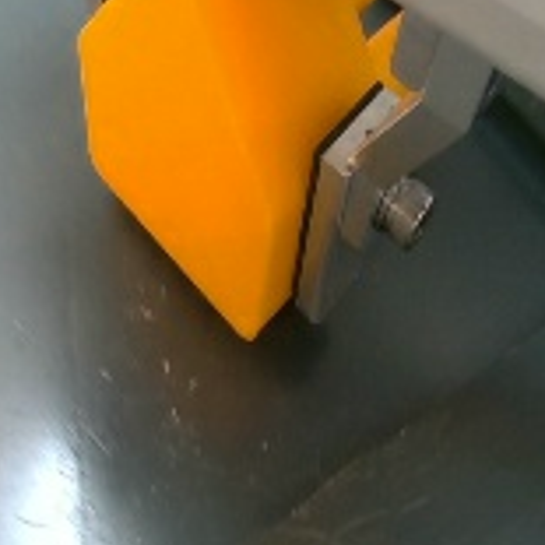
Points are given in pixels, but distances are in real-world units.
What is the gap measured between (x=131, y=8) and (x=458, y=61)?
6.8cm

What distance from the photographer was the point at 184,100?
11.9cm

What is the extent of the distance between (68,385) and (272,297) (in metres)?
0.052

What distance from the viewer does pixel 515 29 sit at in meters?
0.069

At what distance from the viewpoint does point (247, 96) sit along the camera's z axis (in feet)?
0.374

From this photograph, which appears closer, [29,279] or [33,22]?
[29,279]

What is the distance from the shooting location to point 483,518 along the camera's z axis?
0.101m

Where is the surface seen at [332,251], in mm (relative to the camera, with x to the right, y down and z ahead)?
(13, -3, 125)

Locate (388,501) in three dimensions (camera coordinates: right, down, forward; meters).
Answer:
(0.022, 0.034, 0.110)

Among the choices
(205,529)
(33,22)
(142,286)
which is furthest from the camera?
(33,22)

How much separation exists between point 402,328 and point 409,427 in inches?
1.17

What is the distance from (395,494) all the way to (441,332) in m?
0.053

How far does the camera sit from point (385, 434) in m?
0.139

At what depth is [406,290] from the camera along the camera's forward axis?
16.0 centimetres

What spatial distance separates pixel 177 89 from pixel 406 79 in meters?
0.047

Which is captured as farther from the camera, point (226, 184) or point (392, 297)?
point (392, 297)

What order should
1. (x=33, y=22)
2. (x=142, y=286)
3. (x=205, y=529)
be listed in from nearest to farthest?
(x=205, y=529) → (x=142, y=286) → (x=33, y=22)

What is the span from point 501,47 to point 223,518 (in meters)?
0.089

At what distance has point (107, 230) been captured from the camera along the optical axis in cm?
15.2

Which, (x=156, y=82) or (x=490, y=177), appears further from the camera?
(x=490, y=177)

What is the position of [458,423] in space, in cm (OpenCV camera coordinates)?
(4.0, 2.5, 12.5)

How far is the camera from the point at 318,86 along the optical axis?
127mm

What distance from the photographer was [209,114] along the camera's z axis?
0.116 metres
